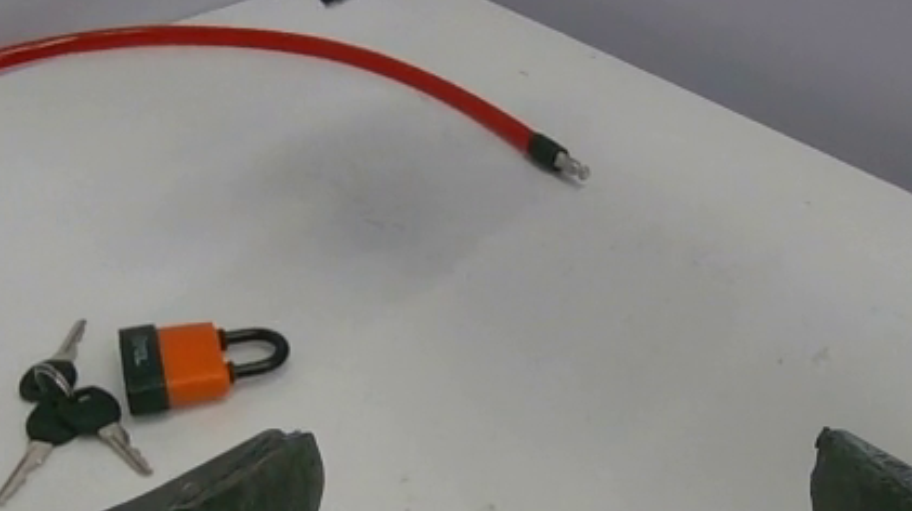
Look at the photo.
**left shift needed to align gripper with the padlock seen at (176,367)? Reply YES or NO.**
YES.

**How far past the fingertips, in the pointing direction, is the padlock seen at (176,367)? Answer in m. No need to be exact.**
Moving straight along its axis, the tool tip reaches the level of the padlock seen at (176,367) after 0.15 meters.

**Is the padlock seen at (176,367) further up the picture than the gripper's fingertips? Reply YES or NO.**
YES.

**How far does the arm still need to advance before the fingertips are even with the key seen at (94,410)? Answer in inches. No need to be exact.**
In the gripper's forward direction, the gap from the tips to the key seen at (94,410) measures 5 inches.

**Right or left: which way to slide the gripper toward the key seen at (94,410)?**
To line up with the key seen at (94,410), the gripper must shift left.

